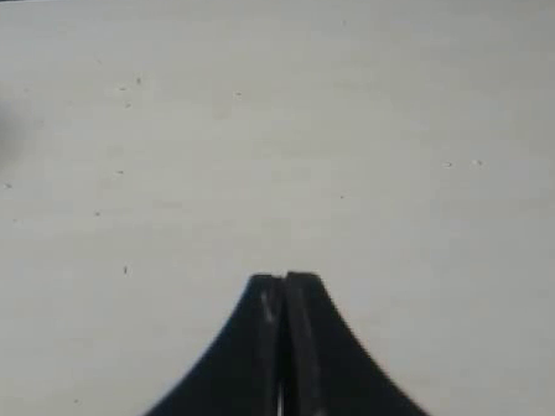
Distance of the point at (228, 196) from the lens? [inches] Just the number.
15.2
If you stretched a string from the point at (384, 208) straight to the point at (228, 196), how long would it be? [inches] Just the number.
3.8
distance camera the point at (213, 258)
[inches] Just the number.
13.7
